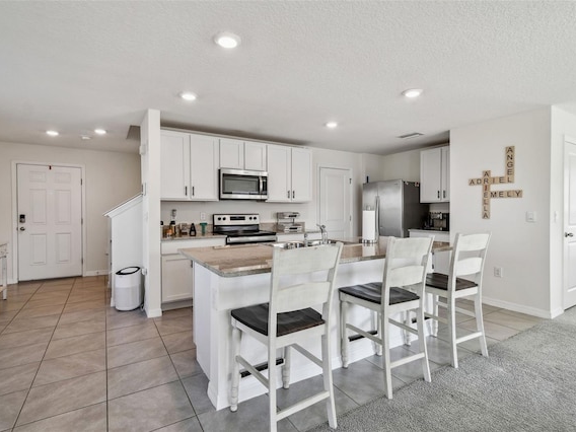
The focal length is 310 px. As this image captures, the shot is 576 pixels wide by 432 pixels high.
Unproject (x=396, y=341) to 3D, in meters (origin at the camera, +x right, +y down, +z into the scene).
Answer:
(0.93, 1.08, 2.71)

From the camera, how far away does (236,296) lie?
194 centimetres

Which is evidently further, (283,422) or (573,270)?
(573,270)

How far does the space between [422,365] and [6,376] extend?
2.97 metres

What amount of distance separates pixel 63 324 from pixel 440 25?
13.8ft

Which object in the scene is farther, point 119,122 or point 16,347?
point 119,122

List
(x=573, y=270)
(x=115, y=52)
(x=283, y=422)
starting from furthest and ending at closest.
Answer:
(x=573, y=270), (x=115, y=52), (x=283, y=422)

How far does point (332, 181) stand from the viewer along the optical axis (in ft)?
19.2

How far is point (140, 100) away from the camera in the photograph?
3130 mm

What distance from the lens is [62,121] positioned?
12.6ft

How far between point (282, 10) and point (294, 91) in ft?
3.98

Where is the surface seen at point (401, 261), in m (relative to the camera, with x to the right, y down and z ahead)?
(0.99, 0.39, 2.74)

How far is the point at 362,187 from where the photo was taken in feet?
19.6

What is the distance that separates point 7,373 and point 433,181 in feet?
17.7

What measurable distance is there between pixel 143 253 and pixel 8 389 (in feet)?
6.49

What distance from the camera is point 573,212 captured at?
3743mm

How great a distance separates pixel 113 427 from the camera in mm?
1739

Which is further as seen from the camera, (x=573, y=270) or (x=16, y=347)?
(x=573, y=270)

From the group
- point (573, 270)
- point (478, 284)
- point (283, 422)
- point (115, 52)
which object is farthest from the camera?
point (573, 270)

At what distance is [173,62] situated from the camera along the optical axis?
7.57 feet

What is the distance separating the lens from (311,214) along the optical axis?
18.6ft

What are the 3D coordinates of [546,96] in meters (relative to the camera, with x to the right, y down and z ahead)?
(2.51, -1.16, 3.05)

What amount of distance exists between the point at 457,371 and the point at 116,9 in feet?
10.4
